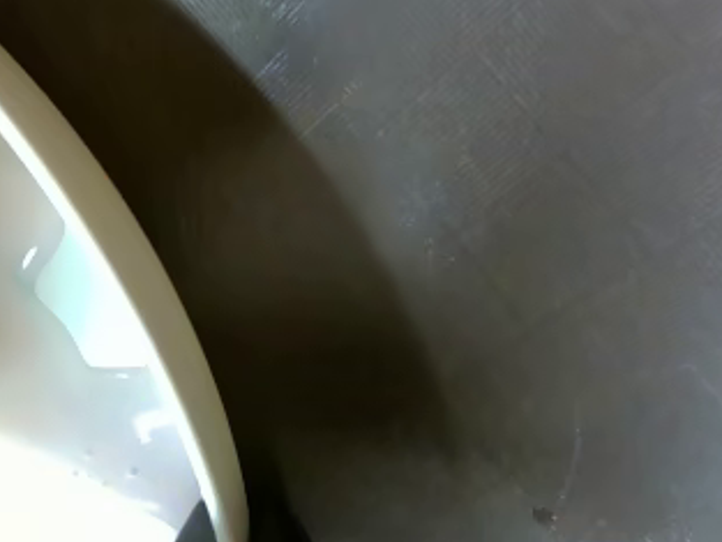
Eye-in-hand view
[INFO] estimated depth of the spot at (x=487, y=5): 2.7 in
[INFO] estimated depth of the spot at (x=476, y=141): 2.9 in
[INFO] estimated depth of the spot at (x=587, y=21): 2.7 in
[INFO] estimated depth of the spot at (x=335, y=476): 3.6 in
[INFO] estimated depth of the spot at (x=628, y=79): 2.8 in
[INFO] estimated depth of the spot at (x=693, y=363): 3.1 in
